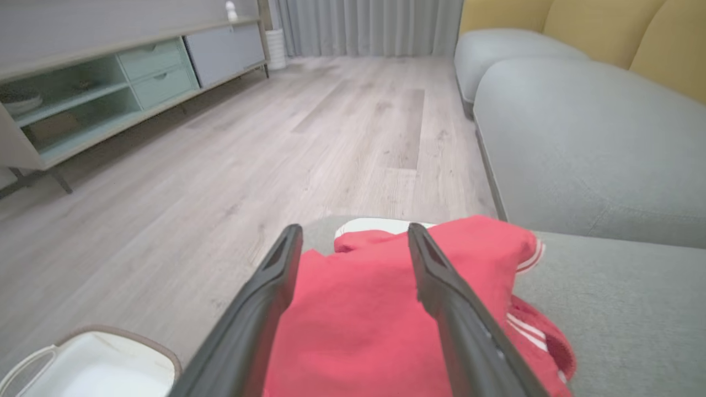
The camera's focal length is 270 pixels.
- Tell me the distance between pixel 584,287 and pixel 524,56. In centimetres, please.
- About 133.1 centimetres.
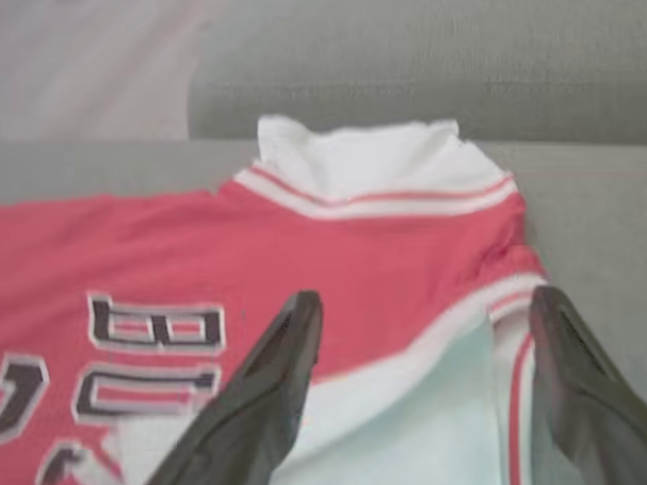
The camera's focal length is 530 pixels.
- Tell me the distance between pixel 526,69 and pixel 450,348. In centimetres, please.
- About 29.1 centimetres.
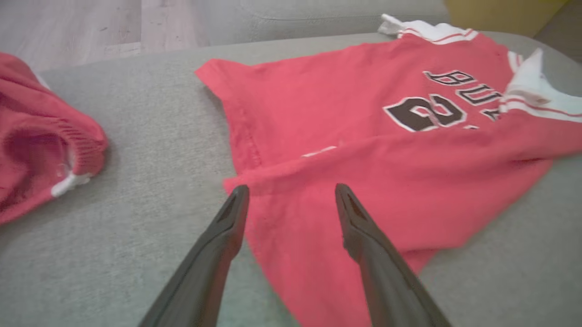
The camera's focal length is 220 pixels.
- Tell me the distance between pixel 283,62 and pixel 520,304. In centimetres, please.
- About 26.4 centimetres.
